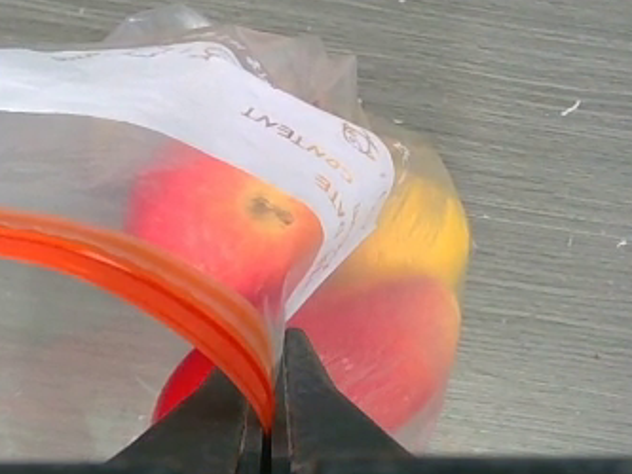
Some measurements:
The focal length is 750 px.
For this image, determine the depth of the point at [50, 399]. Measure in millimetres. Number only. 353
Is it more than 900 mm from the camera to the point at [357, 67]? Nope.
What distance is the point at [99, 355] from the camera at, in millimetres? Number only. 357
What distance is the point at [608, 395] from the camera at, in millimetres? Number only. 366
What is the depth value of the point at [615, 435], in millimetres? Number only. 363
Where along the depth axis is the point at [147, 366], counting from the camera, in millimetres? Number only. 357
